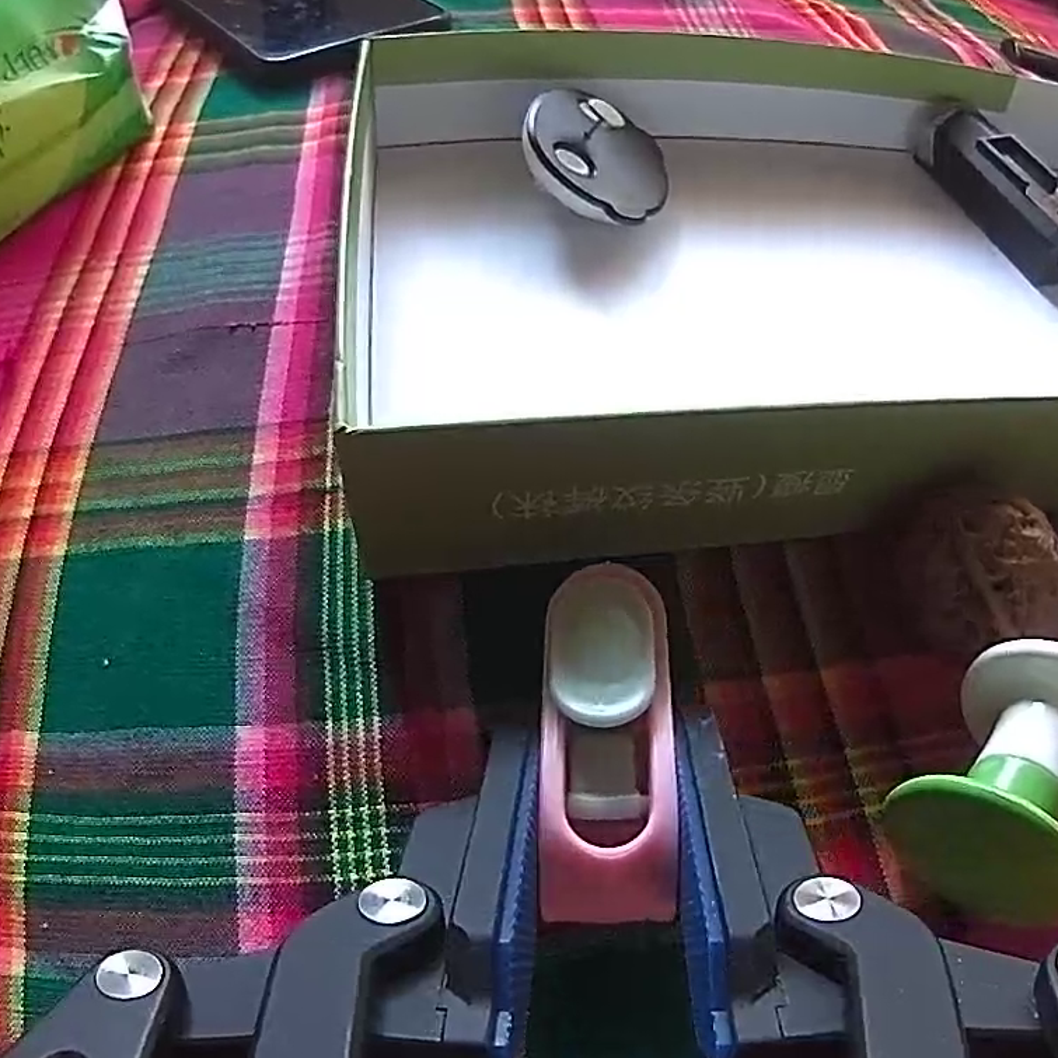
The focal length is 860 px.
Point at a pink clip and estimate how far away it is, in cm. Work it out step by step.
Pixel: (607, 765)
Endpoints: (541, 743), (674, 743)
Apparent span = 674 - 541 = 133 px
True span ~ 1.8 cm
Depth = focal length * true span / apparent span = 860 * 1.8 / 133 = 11.6 cm
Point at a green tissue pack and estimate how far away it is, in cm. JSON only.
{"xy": [9, 95], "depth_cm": 17.4}
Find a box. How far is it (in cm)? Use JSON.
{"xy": [810, 342], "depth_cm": 18.8}
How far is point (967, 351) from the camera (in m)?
0.194
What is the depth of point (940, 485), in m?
0.147
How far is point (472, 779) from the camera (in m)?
0.125
